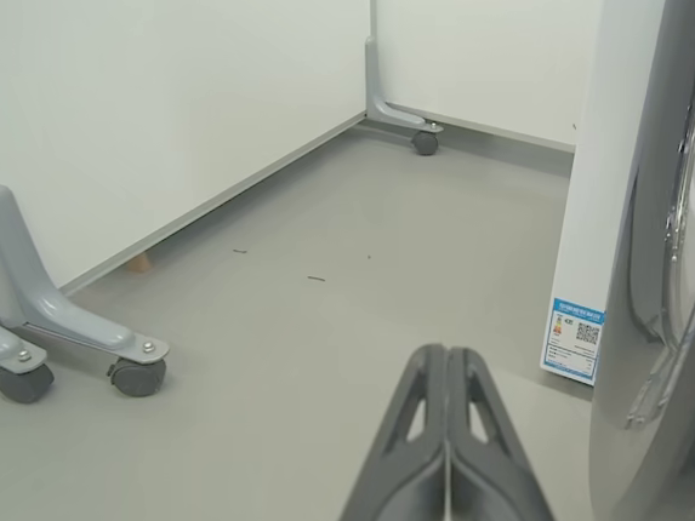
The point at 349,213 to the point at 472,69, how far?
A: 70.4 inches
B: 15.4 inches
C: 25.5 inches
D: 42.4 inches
B
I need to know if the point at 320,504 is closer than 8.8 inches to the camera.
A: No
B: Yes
A
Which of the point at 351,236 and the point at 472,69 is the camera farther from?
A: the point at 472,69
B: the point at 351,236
A
